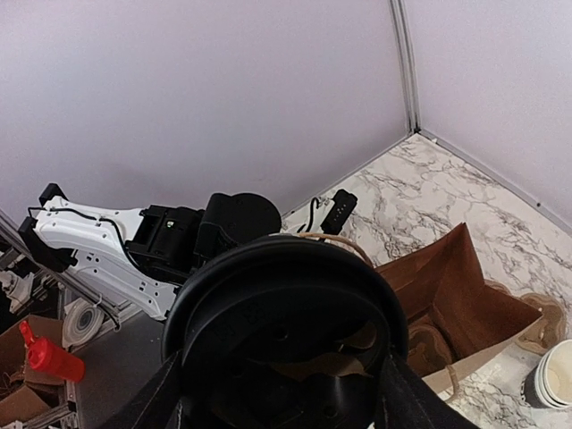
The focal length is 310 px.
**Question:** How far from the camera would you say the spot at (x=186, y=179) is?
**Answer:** 66.0 cm

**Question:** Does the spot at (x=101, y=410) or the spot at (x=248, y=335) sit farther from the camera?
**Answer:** the spot at (x=101, y=410)

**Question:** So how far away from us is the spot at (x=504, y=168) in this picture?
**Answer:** 60.5 cm

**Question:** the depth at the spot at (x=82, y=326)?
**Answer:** 74.0 cm

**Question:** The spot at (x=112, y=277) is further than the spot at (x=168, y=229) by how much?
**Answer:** 12.5 cm

